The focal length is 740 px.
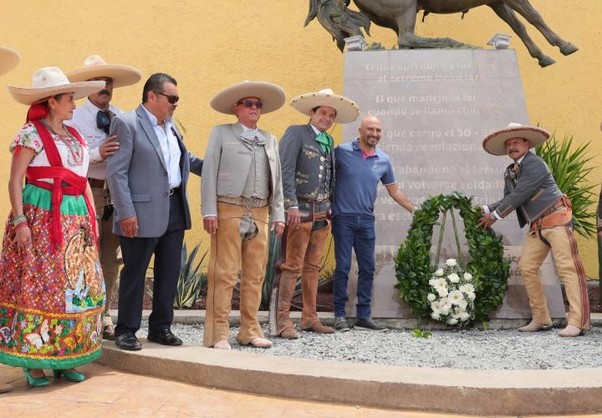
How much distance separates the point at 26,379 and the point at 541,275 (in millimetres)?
4410

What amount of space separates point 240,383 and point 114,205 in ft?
4.41

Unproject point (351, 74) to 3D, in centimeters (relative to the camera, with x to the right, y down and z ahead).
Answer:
(50, -132, 725)

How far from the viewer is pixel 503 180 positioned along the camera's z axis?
22.4ft

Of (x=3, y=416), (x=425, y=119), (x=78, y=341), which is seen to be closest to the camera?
(x=3, y=416)

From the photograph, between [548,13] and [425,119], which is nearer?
[425,119]

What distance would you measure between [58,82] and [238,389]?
2.00 metres

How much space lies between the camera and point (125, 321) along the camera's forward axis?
15.1 ft

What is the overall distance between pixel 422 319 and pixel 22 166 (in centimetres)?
363

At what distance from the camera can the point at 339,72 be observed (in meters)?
10.1

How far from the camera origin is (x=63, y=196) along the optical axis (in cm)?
409

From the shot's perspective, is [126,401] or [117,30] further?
[117,30]

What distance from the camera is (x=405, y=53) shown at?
291 inches

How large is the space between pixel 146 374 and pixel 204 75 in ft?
21.3

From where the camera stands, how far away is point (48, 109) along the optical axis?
13.8 ft

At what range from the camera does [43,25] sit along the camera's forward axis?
33.5ft

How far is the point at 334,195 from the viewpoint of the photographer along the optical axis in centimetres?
602

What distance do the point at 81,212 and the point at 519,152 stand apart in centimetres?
364

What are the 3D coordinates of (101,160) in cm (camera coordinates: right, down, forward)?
(-131, -31, 482)

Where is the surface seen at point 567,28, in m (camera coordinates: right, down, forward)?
(3.63, -2.47, 10.03)

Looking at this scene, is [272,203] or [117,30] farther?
[117,30]

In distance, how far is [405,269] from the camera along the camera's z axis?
6.28m

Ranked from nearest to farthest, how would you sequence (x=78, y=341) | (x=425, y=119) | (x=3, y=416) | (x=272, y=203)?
(x=3, y=416) < (x=78, y=341) < (x=272, y=203) < (x=425, y=119)
